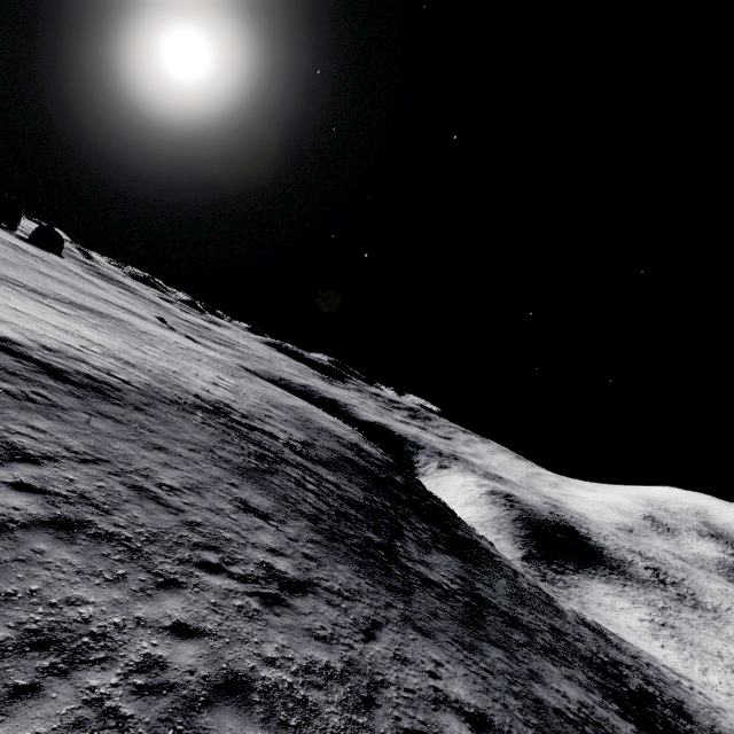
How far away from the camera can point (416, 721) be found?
25.1 feet

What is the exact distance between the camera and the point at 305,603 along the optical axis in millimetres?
8914

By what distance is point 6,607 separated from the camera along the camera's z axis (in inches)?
192

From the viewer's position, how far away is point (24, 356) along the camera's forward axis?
41.5 feet

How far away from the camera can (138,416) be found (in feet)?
42.9

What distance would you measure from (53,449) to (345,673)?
8.33 metres

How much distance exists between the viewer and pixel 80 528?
6852 mm

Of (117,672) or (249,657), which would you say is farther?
(249,657)

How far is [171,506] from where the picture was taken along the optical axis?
30.2 feet

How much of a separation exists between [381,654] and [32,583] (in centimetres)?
746

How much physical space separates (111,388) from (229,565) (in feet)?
31.2

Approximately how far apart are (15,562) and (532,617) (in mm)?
23608

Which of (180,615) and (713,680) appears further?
(713,680)

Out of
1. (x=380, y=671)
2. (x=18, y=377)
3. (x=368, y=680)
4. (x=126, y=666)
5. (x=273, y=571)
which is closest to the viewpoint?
(x=126, y=666)

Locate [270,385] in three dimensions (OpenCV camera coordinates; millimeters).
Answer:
(-10282, 2008, 38938)

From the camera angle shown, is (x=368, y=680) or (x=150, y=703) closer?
(x=150, y=703)

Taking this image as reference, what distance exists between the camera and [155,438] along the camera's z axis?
12227 mm

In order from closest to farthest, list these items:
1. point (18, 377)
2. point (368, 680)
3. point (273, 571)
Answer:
point (368, 680)
point (273, 571)
point (18, 377)

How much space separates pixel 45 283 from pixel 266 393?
22.1 m

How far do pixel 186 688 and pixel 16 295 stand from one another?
2581cm

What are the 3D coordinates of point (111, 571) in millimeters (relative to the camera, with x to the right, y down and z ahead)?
(-4446, 3567, 6395)

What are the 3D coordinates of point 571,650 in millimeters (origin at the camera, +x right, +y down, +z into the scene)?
(10965, 15203, 19656)

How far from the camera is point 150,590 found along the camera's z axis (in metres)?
6.53
